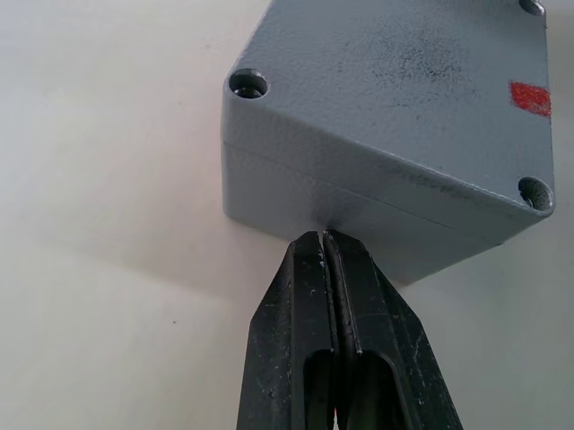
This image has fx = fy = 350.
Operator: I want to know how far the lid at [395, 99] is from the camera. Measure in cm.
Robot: About 7.5 cm from the camera.
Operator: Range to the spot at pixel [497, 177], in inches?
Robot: Depth: 2.8 in.
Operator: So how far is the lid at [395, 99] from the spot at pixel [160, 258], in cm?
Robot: That's roughly 8.2 cm.
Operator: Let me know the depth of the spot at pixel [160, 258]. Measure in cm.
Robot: 11.1 cm from the camera.
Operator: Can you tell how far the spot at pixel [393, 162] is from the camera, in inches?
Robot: Around 2.7 in.
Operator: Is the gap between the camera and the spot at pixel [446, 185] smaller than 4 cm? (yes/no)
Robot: no
